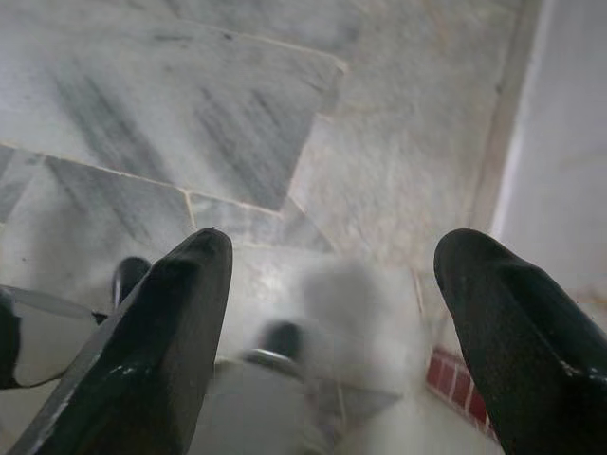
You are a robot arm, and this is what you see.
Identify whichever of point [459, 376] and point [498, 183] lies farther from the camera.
Point [498, 183]

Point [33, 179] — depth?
Approx. 665 mm

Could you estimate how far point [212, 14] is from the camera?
Approx. 731 mm

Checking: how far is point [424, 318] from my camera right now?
Approx. 656 mm

